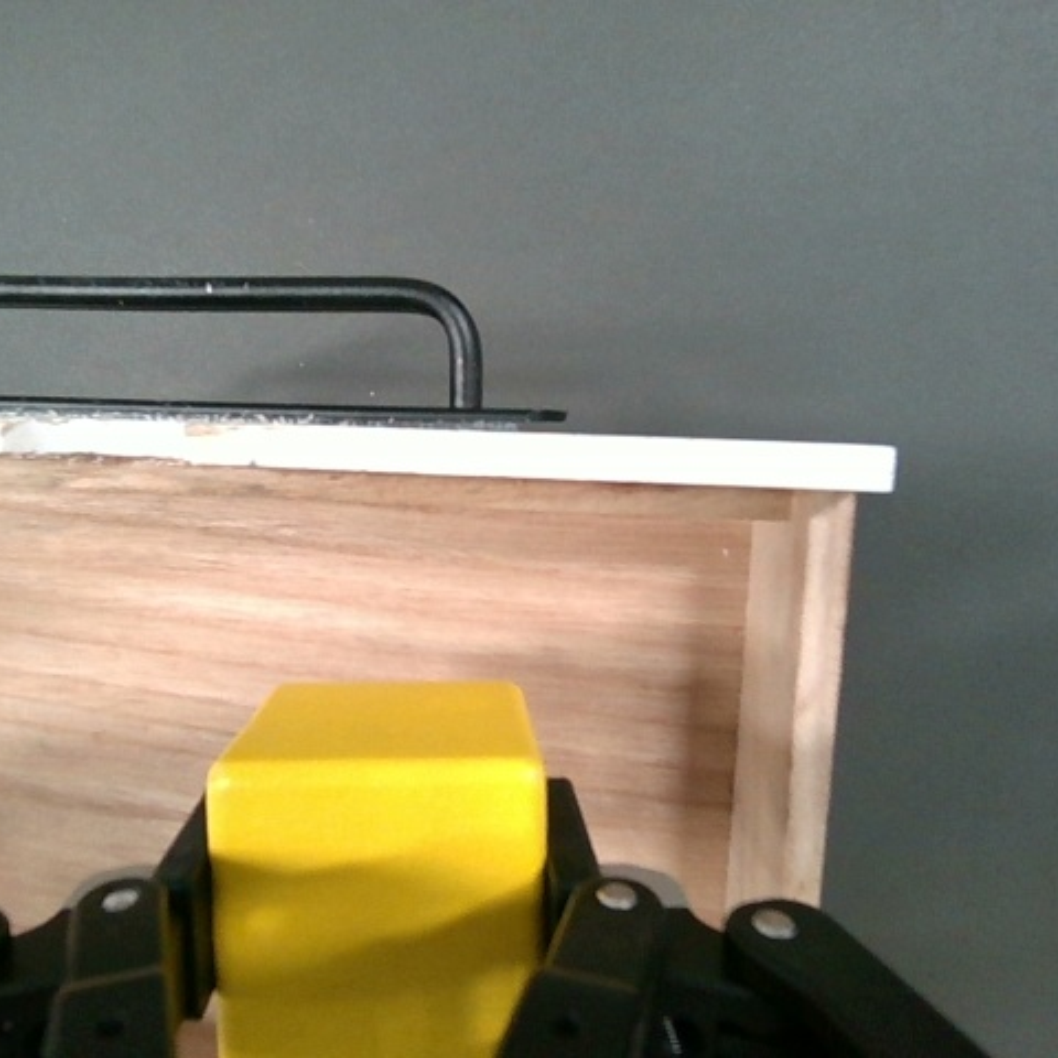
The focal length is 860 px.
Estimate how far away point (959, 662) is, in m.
0.336
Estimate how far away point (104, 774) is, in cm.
25.7
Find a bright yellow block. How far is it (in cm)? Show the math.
Pixel: (375, 810)
Opposite edges: (212, 870), (541, 870)
Span in the image = 541 − 212 = 329 px
Real span ≈ 4.8 cm
Distance = focal length × real span / span in the image = 860 × 4.8 / 329 = 12.5 cm
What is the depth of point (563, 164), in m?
0.323
